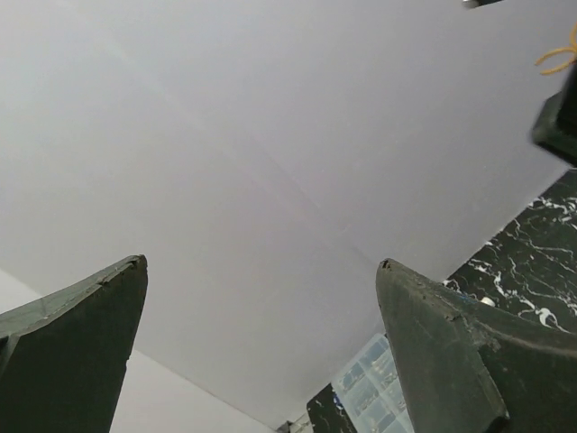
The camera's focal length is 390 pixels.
For the surface at (302, 54) versus the surface at (485, 152), the deeper object is the surface at (485, 152).
In the comparison between the surface at (345, 87) and the surface at (196, 336), the closer to the camera is the surface at (345, 87).
In this photo, of the surface at (312, 73) and the surface at (162, 368), the one closer to the camera is the surface at (312, 73).
In this image, the depth of the surface at (328, 157) is roughly 63.8 cm.
The Euclidean distance from the surface at (345, 87) to the surface at (485, 152) measures 27.7 cm.
The surface at (196, 336) and the surface at (302, 54) are 51.4 cm apart.
The actual distance between the surface at (328, 157) and the surface at (312, 73) is close to 13.2 cm.
